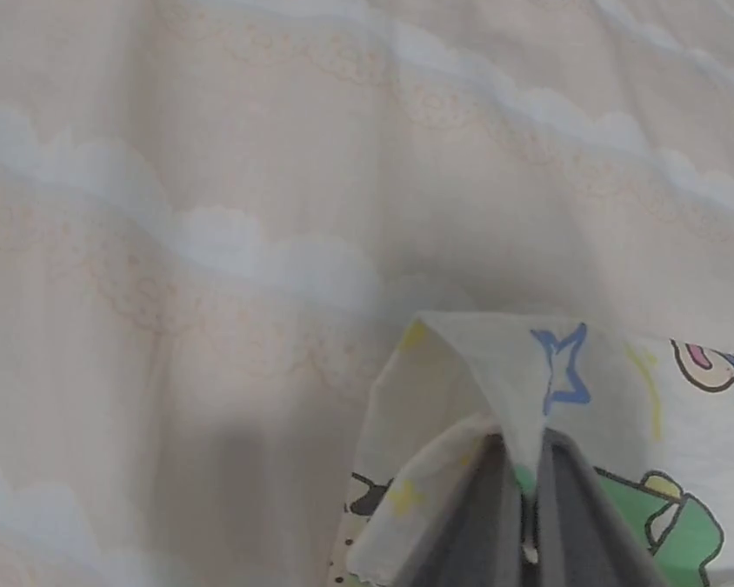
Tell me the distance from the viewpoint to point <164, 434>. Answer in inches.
The depth is 4.0 inches.
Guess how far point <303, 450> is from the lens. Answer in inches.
It's roughly 4.2 inches from the lens.
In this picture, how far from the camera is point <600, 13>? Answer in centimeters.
Its depth is about 14.9 centimeters.
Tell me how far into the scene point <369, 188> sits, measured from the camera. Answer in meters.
It's roughly 0.118 meters from the lens.
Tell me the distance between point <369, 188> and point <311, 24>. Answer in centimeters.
It's about 5.7 centimeters.
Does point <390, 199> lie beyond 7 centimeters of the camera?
yep
